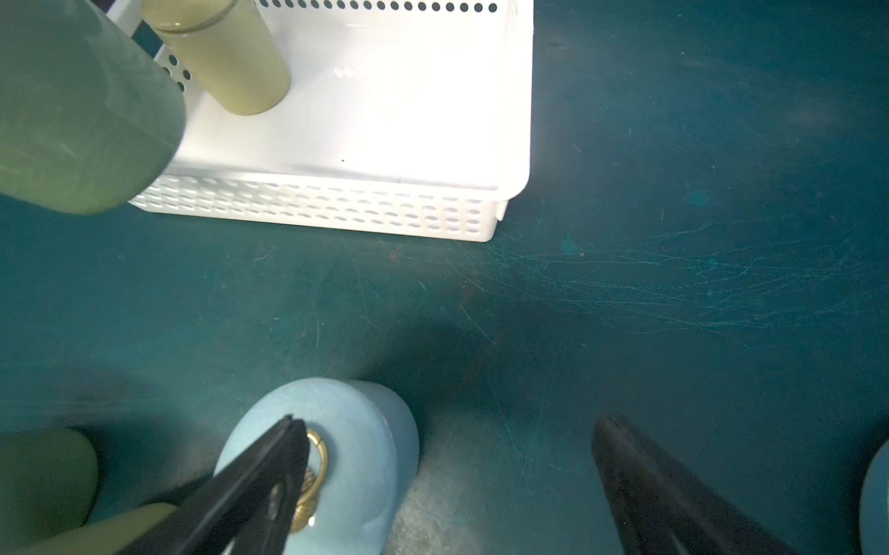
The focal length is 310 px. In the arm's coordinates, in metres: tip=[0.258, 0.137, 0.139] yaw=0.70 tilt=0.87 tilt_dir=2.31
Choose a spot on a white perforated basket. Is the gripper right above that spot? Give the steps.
White perforated basket: pixel (390, 145)
Where the gripper would land: (453, 425)
Gap right in the picture ≈ -0.061 m
Gap up in the picture ≈ 0.228 m
Picture right, in the arm's axes = (cos(yaw), sin(yaw)) = (cos(0.70), sin(0.70)) = (0.765, 0.644)
Picture up, in the arm's axes = (-sin(yaw), cos(yaw)) = (-0.644, 0.765)
Move = gap right · picture right + gap up · picture up = -0.061 · (0.765, 0.644) + 0.228 · (-0.644, 0.765) = (-0.193, 0.135) m
New position = tip + move = (0.258, 0.137) + (-0.193, 0.135) = (0.065, 0.272) m
Distance to move = √((-0.193)² + 0.135²) = 0.236 m
Lined up (within 0.02 m)? 0.236 ≥ 0.02, so no
